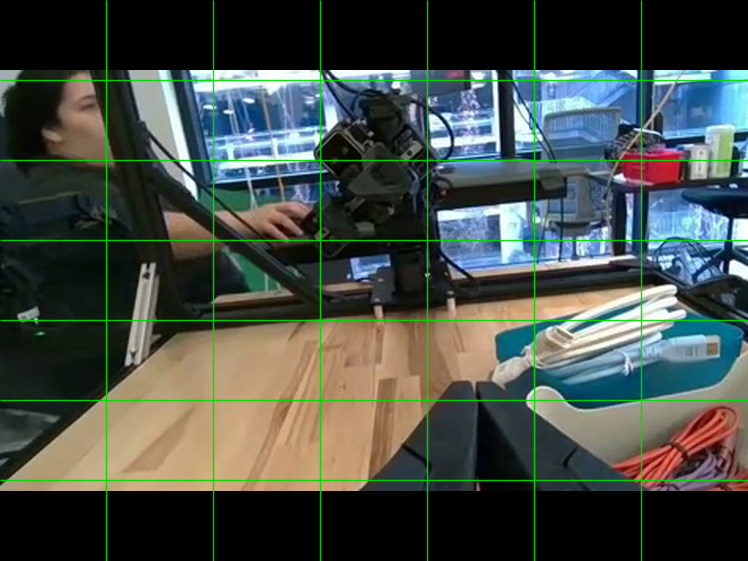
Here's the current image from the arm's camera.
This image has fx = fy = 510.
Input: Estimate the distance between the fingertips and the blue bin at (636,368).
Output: 29.8 centimetres
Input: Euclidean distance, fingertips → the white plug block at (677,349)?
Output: 30.9 centimetres
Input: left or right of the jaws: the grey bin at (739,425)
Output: Right
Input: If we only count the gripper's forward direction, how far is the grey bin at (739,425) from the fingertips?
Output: 20.5 centimetres
